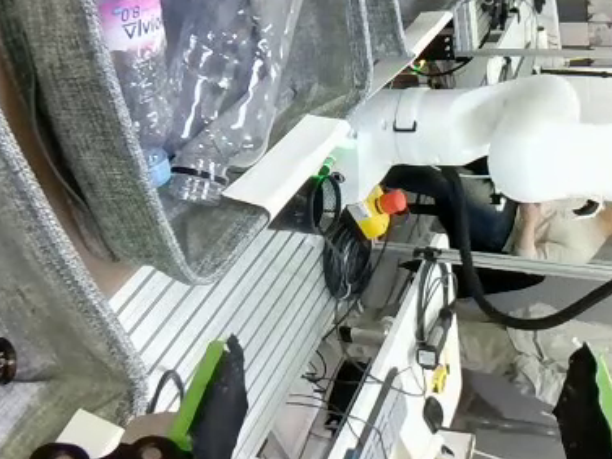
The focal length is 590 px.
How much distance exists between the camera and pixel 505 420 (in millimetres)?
2651

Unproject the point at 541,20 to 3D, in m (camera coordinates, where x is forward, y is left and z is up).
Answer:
(2.433, -1.068, 0.966)

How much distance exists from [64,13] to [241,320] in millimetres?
579

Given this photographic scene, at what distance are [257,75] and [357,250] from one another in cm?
58.1

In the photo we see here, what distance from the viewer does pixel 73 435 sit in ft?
0.887

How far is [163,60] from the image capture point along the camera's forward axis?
0.393m

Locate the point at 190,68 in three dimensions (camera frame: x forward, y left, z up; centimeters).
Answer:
(42.9, 8.8, 12.0)

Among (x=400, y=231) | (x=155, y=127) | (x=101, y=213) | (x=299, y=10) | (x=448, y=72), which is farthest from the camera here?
(x=448, y=72)

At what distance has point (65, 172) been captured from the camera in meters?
0.345

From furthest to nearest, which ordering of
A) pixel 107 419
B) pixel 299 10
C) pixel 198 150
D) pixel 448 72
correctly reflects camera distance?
1. pixel 448 72
2. pixel 299 10
3. pixel 198 150
4. pixel 107 419

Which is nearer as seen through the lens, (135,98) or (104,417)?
(104,417)

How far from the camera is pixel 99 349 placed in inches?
10.95

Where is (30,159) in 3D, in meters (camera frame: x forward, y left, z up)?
(0.330, 0.169, 0.041)

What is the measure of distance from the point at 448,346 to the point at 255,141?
3.398 ft

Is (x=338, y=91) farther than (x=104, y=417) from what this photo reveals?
Yes

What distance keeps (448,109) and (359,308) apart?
44.7cm

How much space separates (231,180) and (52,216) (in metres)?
0.220

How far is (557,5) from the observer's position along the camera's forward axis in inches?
91.96

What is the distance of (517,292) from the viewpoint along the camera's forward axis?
267.7cm

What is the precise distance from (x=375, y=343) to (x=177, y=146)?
71.6cm

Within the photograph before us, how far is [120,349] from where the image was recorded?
0.887ft

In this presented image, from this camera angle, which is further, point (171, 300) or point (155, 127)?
point (171, 300)

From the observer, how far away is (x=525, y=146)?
68.6 centimetres
